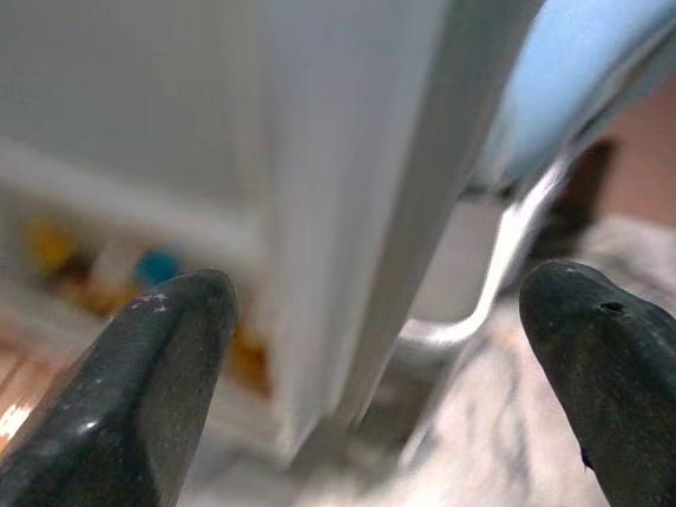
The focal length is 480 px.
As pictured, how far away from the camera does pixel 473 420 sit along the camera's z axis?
0.82 meters

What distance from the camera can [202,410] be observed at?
8.7cm

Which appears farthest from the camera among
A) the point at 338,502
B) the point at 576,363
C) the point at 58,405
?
the point at 338,502

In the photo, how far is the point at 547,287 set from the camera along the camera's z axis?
94 millimetres

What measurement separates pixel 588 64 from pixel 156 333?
0.52 m

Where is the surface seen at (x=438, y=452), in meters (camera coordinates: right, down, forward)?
(0.168, 0.332, 0.788)

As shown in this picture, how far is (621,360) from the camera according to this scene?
0.07 metres

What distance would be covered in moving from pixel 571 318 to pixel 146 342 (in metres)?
0.07

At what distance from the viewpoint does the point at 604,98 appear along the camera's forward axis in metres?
0.50

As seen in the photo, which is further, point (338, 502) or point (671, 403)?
point (338, 502)

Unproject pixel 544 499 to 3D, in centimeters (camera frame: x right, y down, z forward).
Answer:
(33.1, 39.5, 74.7)

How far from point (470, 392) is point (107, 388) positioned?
34.19 inches

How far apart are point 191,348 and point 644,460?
69mm

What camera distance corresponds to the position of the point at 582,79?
47.3 centimetres

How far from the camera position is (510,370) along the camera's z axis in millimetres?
883

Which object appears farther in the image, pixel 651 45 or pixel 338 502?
pixel 338 502

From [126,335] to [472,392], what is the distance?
0.86 metres

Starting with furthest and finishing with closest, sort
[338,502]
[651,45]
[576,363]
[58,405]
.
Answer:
1. [338,502]
2. [651,45]
3. [576,363]
4. [58,405]

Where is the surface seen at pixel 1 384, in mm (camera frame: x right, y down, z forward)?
(-564, 222, 819)

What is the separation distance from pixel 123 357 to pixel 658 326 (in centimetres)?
7.6

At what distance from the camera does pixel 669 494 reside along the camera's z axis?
61 millimetres

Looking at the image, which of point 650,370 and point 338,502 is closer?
point 650,370

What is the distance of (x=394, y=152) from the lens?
0.706 feet
